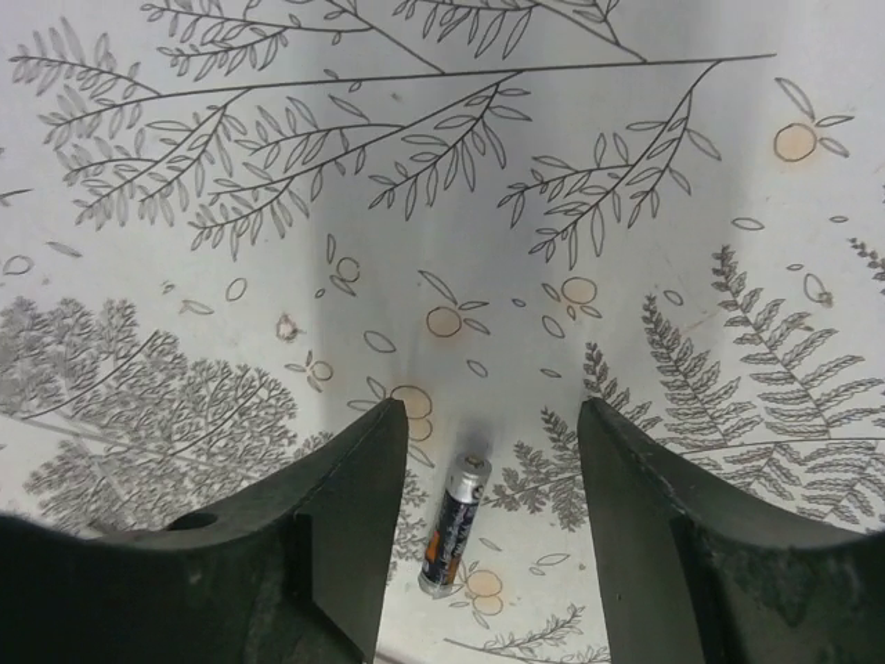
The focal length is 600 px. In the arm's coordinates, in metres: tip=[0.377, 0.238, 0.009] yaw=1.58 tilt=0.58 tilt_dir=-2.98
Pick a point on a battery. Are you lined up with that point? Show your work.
Battery: pixel (466, 480)
Spot straight below the gripper: (494, 403)
Gap right in the image ≈ -0.008 m
Gap up in the image ≈ -0.023 m
Image right, in the arm's axes = (cos(yaw), sin(yaw)) = (cos(1.58), sin(1.58)) = (-0.009, 1.000)
Image up, in the arm's axes = (-sin(yaw), cos(yaw)) = (-1.000, -0.009)
Move = gap right × image right + gap up × image up = -0.008 × (-0.009, 1.000) + (-0.023) × (-1.000, -0.009) = (0.023, -0.008) m
Target = tip + move = (0.377, 0.238) + (0.023, -0.008) = (0.400, 0.230) m
Distance to move = √(0.023² + (-0.008)²) = 0.024 m
Lined up (within 0.02 m)? 0.024 ≥ 0.02, so no
